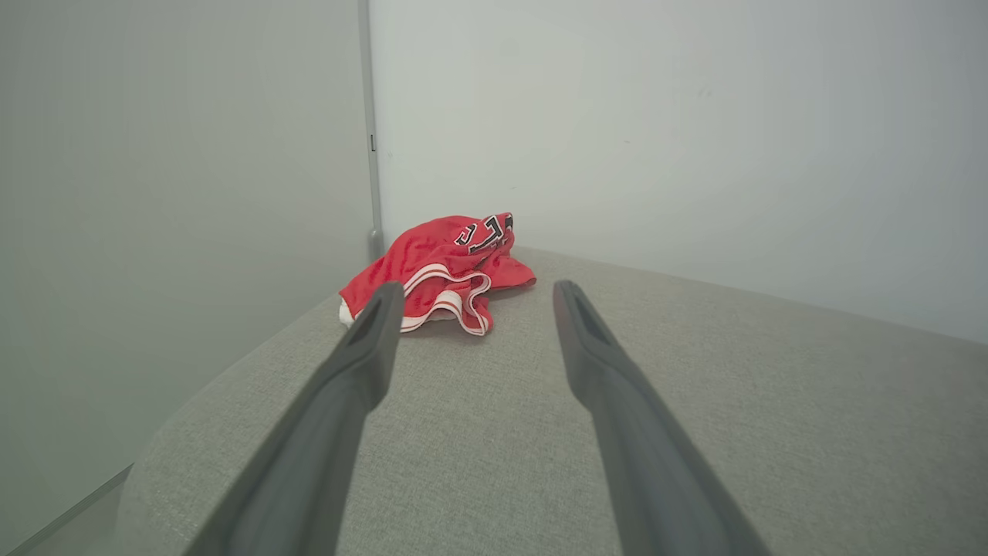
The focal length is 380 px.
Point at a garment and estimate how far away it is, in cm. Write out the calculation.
Pixel: (451, 261)
Endpoints: (350, 282), (532, 272)
Span in the image = √((532 − 350)² + (282 − 272)²) = 182 px
Real span ≈ 20.4 cm
Distance = focal length × real span ÷ span in the image = 380 × 20.4 ÷ 182 = 42.6 cm
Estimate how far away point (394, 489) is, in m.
0.237
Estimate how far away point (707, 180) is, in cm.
65.1
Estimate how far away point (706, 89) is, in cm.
60.3
